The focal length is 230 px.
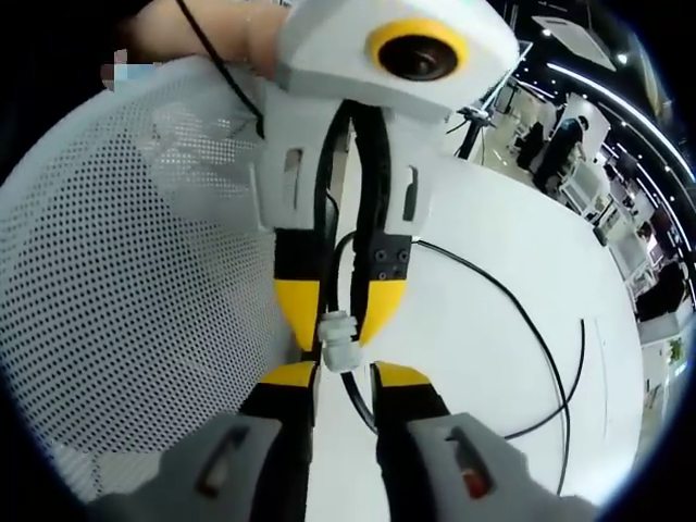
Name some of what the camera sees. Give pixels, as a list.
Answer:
- thin black cable (356, 393)

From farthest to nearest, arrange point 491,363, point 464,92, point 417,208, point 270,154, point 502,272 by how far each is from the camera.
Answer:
point 502,272 → point 491,363 → point 417,208 → point 270,154 → point 464,92

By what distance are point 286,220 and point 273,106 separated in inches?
1.83

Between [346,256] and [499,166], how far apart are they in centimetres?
339.5

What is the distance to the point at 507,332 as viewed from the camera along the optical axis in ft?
0.76

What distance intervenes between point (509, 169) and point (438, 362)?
3665 mm

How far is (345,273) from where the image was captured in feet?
0.82

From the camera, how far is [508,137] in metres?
3.36

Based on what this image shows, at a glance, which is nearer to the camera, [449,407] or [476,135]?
[449,407]

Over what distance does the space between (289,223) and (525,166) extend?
434.7 cm

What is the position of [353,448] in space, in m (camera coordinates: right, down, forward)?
(0.004, 0.157, 0.149)

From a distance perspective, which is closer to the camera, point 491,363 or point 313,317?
point 313,317

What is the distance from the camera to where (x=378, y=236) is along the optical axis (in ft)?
0.34

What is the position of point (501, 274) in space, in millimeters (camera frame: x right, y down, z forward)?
(228, 17, 287)

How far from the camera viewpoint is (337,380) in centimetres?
18.4

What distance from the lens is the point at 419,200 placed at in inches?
3.91

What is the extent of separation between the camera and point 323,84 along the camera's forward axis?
59 millimetres

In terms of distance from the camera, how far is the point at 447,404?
0.588 ft
